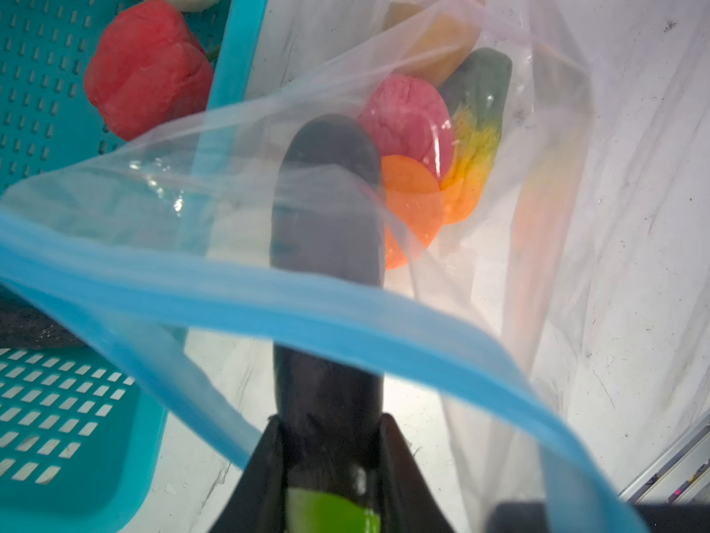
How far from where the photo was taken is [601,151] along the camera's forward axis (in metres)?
0.278

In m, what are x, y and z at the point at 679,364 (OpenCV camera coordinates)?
(0.308, 0.087, 0.310)

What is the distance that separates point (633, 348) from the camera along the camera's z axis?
0.300 meters

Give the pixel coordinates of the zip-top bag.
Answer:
[238,152]

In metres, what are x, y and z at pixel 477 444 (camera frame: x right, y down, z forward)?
(0.107, 0.148, 0.276)

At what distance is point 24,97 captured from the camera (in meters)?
0.191

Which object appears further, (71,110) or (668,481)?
(668,481)

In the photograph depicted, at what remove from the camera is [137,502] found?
13.2 cm

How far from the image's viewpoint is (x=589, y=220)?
0.923ft

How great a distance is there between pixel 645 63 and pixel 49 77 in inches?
18.79

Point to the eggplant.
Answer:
[326, 221]

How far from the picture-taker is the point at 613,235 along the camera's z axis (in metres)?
0.287

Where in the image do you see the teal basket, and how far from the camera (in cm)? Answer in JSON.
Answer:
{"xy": [7, 92], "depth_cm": 18.9}

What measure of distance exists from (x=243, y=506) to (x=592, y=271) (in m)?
0.329

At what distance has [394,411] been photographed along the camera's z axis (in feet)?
0.862

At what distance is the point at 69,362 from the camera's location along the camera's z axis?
201 millimetres

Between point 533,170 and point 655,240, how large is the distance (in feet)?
0.442

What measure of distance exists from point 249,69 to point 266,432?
0.133 meters

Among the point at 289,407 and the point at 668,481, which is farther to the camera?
the point at 668,481

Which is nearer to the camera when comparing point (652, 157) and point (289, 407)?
point (289, 407)
